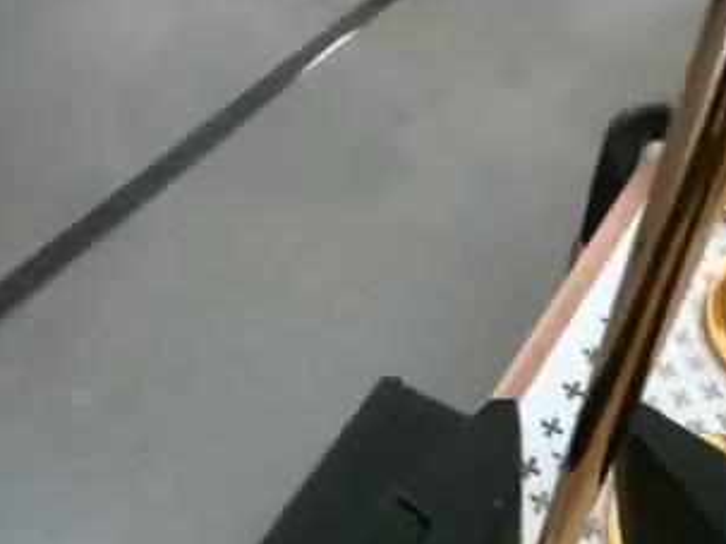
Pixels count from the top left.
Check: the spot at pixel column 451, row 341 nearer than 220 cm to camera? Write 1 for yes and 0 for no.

1

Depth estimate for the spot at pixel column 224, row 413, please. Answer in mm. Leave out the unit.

1394

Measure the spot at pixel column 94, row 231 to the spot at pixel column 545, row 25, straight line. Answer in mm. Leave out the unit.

1301

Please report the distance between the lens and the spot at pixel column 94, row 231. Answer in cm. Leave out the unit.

170.6

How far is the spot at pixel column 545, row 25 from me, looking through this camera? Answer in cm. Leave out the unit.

216.0

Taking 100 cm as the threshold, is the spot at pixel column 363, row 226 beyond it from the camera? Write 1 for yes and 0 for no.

1

